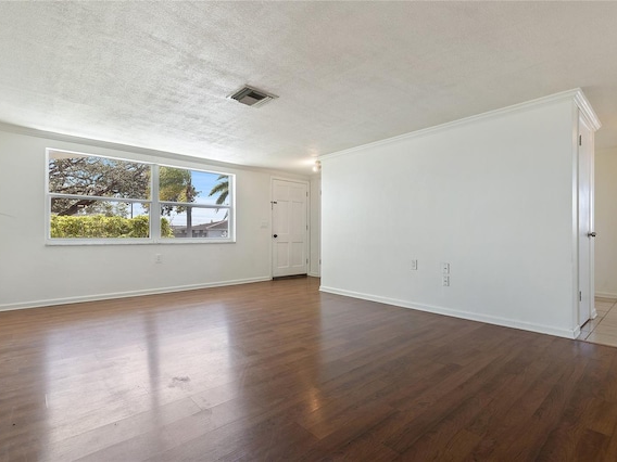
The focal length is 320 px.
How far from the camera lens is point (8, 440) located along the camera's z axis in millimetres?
1564

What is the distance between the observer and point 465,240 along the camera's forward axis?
3755 millimetres

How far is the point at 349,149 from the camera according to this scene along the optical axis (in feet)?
16.7

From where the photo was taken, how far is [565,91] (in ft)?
9.62

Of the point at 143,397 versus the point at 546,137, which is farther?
the point at 546,137

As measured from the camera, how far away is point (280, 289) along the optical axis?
5.83 m

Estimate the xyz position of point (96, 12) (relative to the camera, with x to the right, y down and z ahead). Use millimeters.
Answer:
(-1272, -1312, 1935)

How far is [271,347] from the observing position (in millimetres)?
2799

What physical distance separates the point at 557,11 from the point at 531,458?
2.43 m

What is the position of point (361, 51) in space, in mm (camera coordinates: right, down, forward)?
(387, -1315, 2328)

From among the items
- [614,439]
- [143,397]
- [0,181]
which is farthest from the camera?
[0,181]

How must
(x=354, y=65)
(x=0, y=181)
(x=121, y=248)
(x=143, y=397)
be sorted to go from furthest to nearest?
(x=121, y=248), (x=0, y=181), (x=354, y=65), (x=143, y=397)

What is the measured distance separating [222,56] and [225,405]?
239cm

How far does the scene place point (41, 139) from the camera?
438cm

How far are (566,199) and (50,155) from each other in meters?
6.30

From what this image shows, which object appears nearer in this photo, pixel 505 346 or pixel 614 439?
pixel 614 439

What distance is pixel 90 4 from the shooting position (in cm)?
187

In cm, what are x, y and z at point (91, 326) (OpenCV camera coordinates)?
(-232, 103, 346)

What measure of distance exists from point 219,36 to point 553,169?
3.23 m

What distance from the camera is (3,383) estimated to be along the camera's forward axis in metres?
2.16

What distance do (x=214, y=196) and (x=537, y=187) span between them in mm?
5116

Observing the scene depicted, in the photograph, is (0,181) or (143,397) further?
(0,181)

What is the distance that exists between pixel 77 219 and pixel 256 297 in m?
2.85
